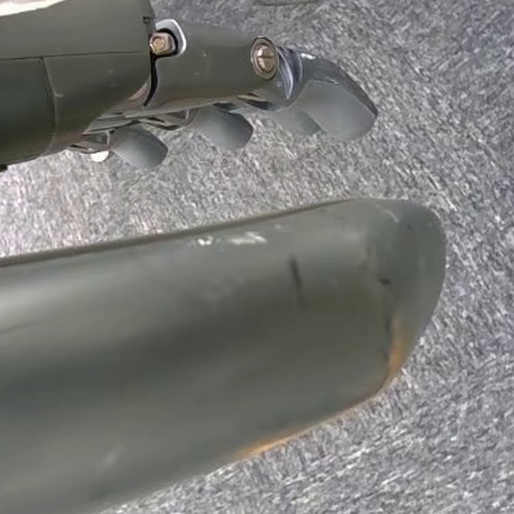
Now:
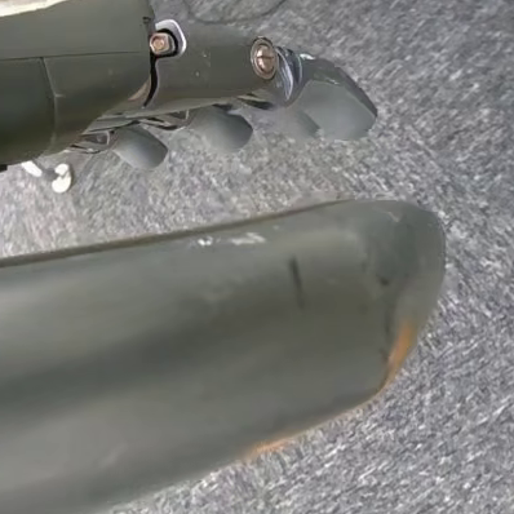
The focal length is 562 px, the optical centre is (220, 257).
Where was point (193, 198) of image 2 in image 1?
[233, 179]
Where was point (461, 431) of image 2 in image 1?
[496, 448]
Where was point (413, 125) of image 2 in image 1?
[476, 123]
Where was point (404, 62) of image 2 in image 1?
[472, 55]
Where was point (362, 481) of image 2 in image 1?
[384, 486]
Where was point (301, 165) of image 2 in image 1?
[351, 155]
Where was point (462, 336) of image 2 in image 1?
[507, 349]
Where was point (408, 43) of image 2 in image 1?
[478, 35]
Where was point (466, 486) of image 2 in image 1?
[495, 504]
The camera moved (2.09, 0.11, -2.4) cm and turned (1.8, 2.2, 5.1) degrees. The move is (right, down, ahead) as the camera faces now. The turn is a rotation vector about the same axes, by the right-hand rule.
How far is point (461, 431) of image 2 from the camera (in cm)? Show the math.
Same point in image 1: (496, 448)
Lens distortion: small
Corrected for the turn = (496, 448) rotated by (-1.8, -2.2, -5.1) degrees = (489, 440)
Shift in x = 489 - 461 = 28 px
Pixels from centre = 489 - 220 = 269 px
Depth = (focal length * move right - pixels from centre * move ahead) / shift = (562 * 2.09 - 269 * (-2.4)) / 28 = (1174.58 - (-645.6)) / 28 = 1820.18 / 28 = 65.0 cm
